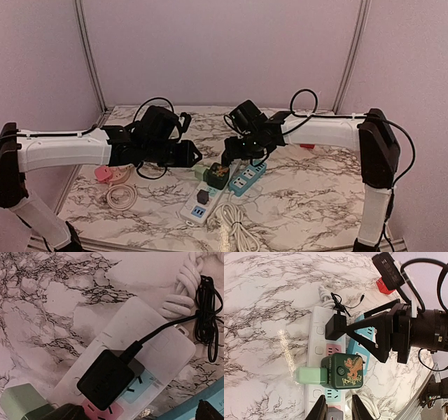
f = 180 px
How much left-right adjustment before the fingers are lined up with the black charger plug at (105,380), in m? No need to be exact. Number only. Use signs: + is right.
-0.02
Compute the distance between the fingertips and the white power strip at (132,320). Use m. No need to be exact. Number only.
0.09
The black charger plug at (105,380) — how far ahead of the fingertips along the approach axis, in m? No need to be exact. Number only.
0.02
